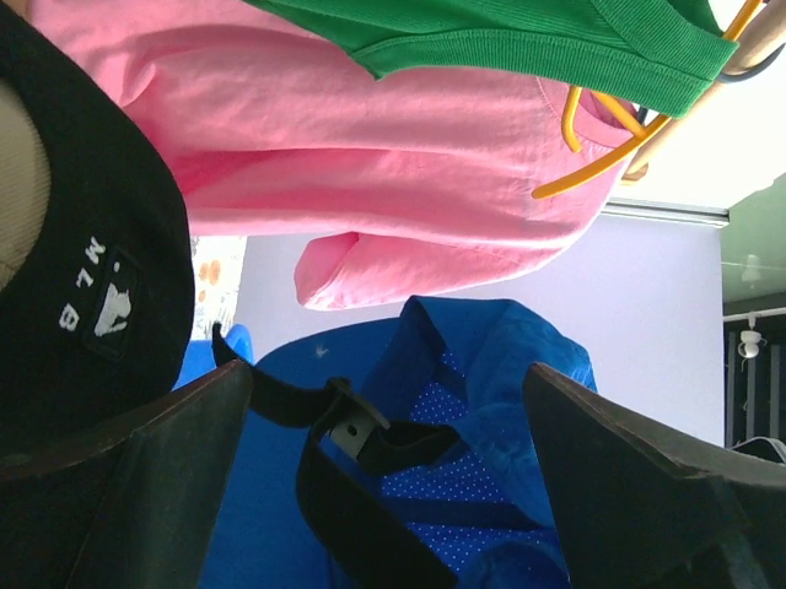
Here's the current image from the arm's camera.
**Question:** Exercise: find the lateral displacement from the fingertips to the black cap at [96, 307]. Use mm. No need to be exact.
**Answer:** left by 79 millimetres

